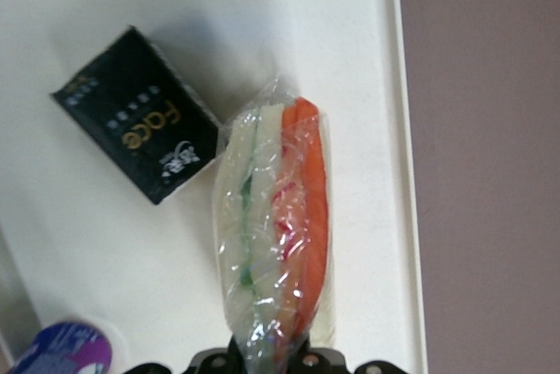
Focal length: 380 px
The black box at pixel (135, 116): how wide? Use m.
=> Roughly 0.071 m.
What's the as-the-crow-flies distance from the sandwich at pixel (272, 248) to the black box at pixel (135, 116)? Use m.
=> Roughly 0.103 m.
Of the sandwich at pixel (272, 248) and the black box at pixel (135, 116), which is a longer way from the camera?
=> The black box.
